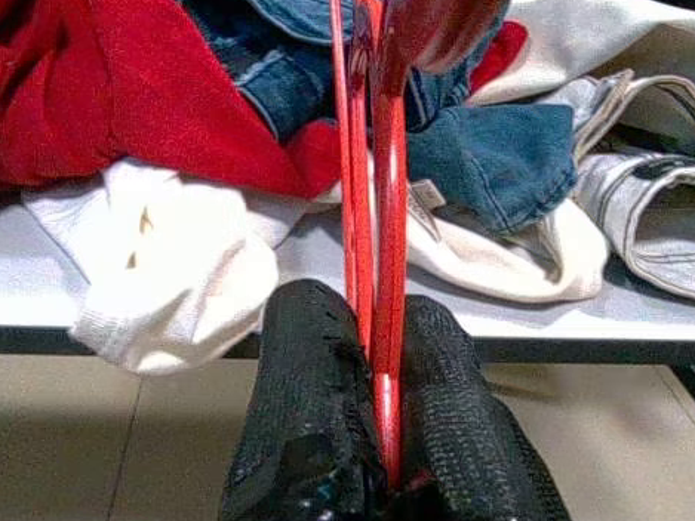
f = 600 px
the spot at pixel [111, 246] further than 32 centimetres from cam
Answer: no
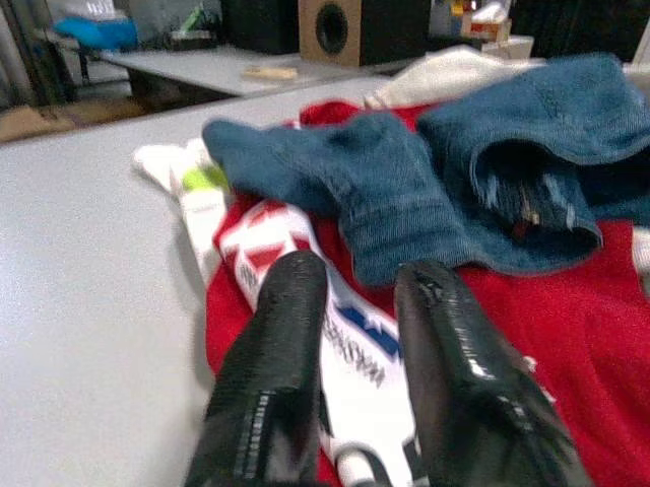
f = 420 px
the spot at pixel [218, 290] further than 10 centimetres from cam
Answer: yes
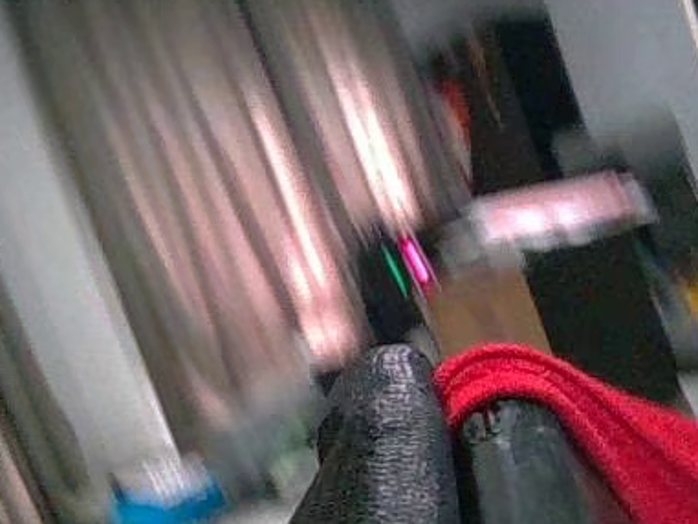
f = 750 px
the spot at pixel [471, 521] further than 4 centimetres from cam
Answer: yes
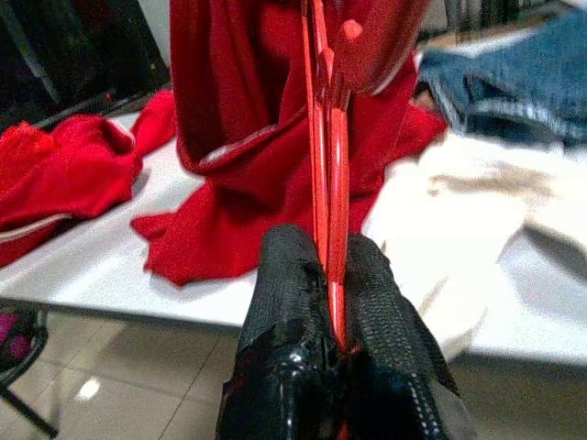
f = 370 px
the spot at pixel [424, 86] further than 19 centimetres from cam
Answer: yes
